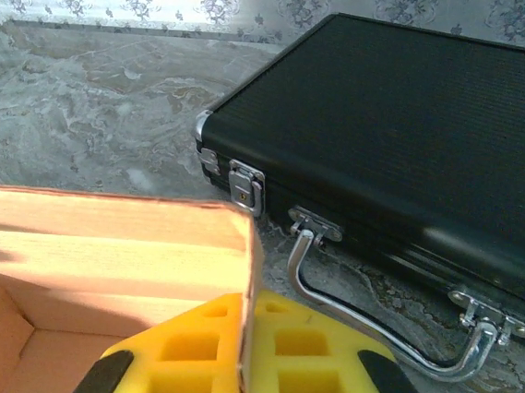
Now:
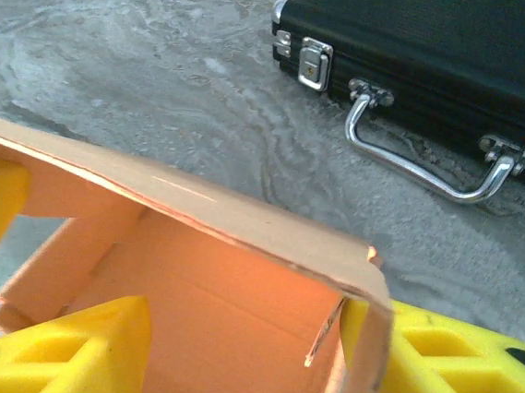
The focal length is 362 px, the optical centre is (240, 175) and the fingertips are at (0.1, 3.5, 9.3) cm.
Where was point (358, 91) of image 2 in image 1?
[300, 225]
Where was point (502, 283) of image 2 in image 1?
out of view
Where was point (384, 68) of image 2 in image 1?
[325, 200]
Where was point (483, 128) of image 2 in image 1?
[452, 281]
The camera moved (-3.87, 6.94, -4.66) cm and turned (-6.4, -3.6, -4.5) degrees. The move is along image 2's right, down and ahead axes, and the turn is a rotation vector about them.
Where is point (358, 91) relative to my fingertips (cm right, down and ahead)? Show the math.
In image 1: (300, 225)
Lens distortion: small
With the camera's turn undone = (300, 225) rotated by (6.4, 3.6, 4.5) degrees = (320, 190)
Shift in y = 190 - 91 = 99 px
Pixels from centre = 190 - 175 = 15 px
Depth = (focal length * move down - pixels from centre * move ahead) / shift = (362 * 6.94 - 15 * (-4.66)) / 99 = (2512.28 - (-69.9)) / 99 = 2582.18 / 99 = 26.1 cm
Right of the camera = (x - centre x) * depth / focal length = (358 - 240) * 26.1 / 362 = 8.5 cm
Down from the camera = (y - centre y) * depth / focal length = (91 - 175) * 26.1 / 362 = -6.1 cm
Offset = (right, down, depth) - fingertips = (8.5, -6.1, 26.1) - (0.1, 3.5, 9.3) = (8.4, -9.6, 16.8) cm
Would closing now pinch that exact spot? no
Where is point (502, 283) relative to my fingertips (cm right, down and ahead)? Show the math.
In image 1: out of view, so can't triangulate
Depth by eye: about 19.6 cm
Right of the camera: about 14.4 cm
Down from the camera: about 5.9 cm
Offset = (right, down, depth) - fingertips = (14.4, 5.9, 19.6) - (0.1, 3.5, 9.3) = (14.3, 2.4, 10.3) cm
Would closing now pinch that exact spot? no
